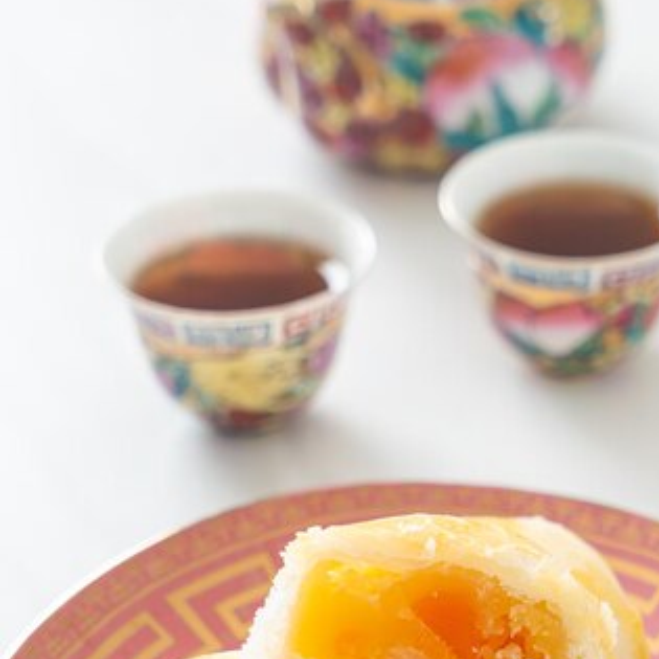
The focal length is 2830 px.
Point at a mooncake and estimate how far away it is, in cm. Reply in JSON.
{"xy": [457, 624], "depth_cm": 43.7}
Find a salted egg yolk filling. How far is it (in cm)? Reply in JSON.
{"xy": [429, 624], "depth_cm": 43.8}
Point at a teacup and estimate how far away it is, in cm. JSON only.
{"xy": [582, 285], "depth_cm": 55.1}
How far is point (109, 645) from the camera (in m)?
0.47
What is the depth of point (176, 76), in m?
0.70
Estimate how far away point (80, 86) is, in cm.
68.6
